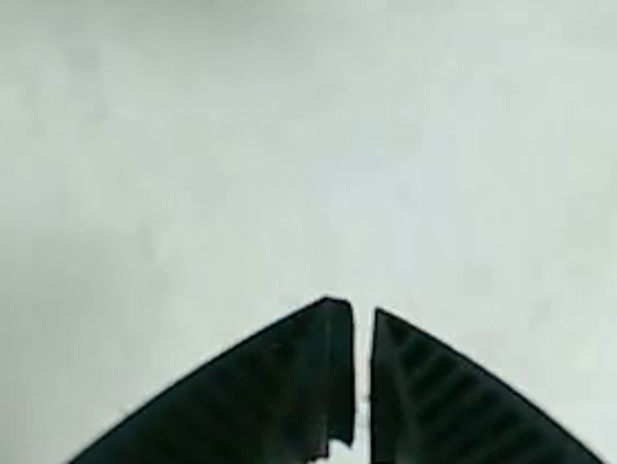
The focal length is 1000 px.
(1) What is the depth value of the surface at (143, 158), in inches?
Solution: 7.0 in
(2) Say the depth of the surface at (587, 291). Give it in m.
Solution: 0.184 m
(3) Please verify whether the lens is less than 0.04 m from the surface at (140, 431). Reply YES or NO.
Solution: NO
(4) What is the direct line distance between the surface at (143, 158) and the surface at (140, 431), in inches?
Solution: 3.1 in
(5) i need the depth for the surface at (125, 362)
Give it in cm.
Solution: 19.3 cm
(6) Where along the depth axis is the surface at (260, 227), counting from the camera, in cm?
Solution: 18.2 cm
